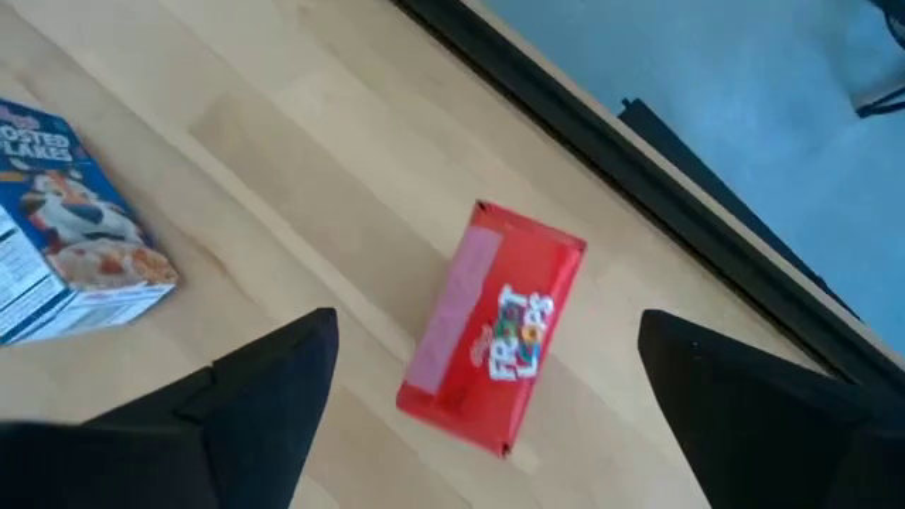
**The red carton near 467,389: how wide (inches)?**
1.5

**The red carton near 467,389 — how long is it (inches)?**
2.8

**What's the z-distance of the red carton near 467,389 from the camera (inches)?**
5.6

